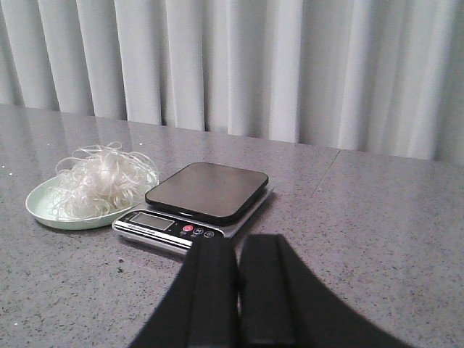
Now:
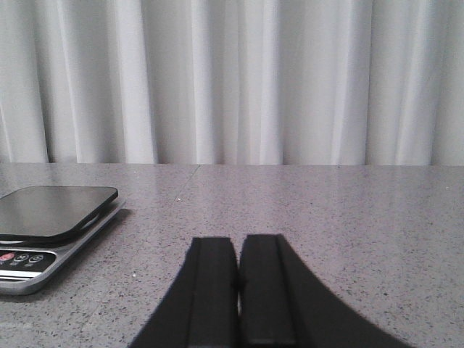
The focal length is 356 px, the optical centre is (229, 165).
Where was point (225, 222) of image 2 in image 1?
[366, 224]
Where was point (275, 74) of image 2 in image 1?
[442, 62]
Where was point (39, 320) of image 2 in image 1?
hidden
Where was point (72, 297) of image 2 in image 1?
hidden
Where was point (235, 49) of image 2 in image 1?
[399, 33]
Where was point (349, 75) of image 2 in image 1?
out of view
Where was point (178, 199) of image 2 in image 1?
[319, 188]
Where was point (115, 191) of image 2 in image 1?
[266, 178]
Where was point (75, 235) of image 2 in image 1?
[236, 218]
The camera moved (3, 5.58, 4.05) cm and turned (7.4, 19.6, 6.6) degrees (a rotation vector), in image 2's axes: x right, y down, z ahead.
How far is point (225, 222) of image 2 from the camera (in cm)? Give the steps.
Match in image 1: (366, 224)
Lens distortion: small
Without the rotation = (366, 224) rotated by (-7.4, -19.6, -6.6) degrees = (248, 258)
Disparity in y = 258 - 222 = 36 px
Pixels from centre = 258 - 165 = 93 px
Depth = (focal length · move down - pixels from centre · move ahead) / disparity = (356 · 5.58 - 93 · 4.05) / 36 = (1986.48 - 376.65) / 36 = 1609.83 / 36 = 44.7 cm
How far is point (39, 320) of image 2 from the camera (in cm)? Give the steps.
Match in image 1: hidden, so can't triangulate
Estimated depth ≈ 28.0 cm
